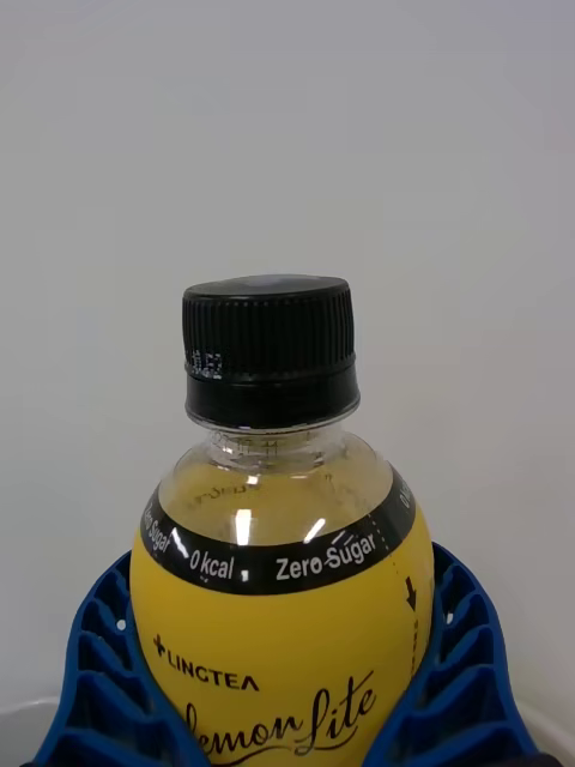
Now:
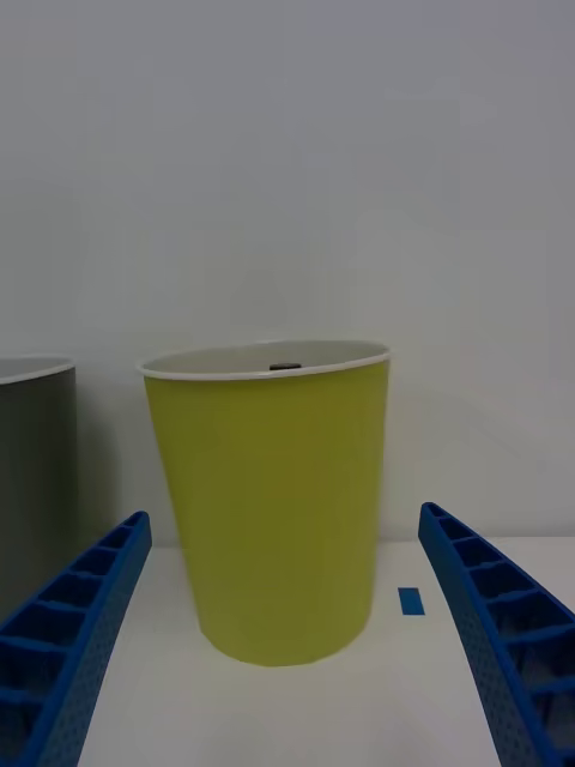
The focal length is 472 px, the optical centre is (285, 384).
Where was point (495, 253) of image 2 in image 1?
out of view
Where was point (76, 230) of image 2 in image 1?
[67, 529]
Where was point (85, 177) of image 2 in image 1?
[59, 460]
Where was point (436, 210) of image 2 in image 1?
out of view
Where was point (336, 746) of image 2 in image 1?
out of view
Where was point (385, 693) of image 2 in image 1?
out of view
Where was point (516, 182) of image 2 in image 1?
out of view
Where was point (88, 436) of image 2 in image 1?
out of view
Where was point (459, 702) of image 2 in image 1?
out of view
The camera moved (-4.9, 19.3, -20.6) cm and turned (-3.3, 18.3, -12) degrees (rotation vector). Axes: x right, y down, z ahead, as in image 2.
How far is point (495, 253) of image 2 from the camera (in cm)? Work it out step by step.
Same point in image 1: out of view, so can't triangulate
Depth by eye: about 45.9 cm
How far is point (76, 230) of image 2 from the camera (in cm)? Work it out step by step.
Same point in image 1: (67, 529)
Lens distortion: small
Corrected for the turn = (67, 529) rotated by (3.3, -18.3, 12) degrees = (-182, 454)
Shift in x = -182 - 76 = -258 px
Pixels from centre = -182 - 285 = -467 px
Depth = (focal length * move right - pixels from centre * move ahead) / shift = (472 * (-4.9) - (-467) * (-20.6)) / (-258) = (-2312.8 - 9620.2) / (-258) = -11933 / (-258) = 46.3 cm
